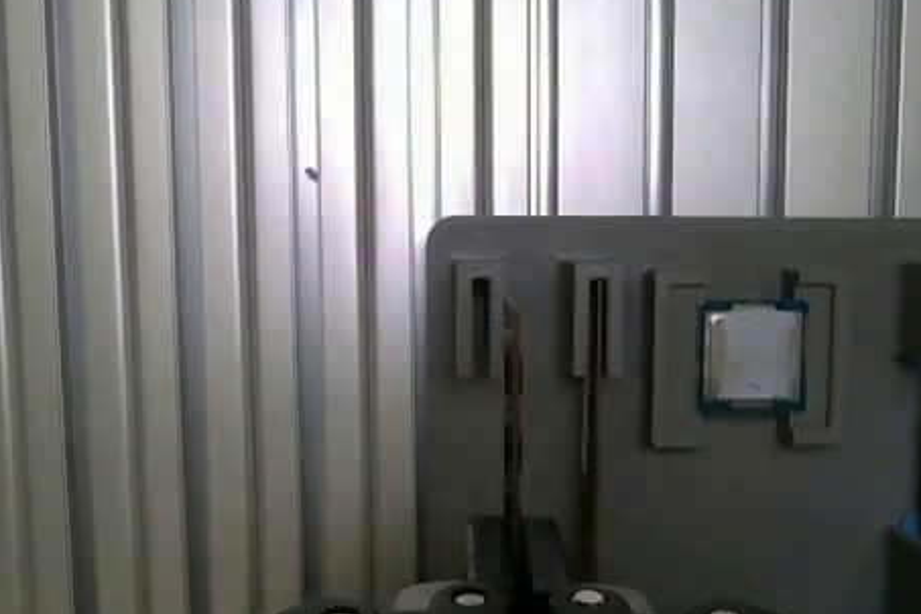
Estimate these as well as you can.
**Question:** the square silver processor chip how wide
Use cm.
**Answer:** Roughly 3.3 cm

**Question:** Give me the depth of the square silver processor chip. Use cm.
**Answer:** Roughly 25.7 cm

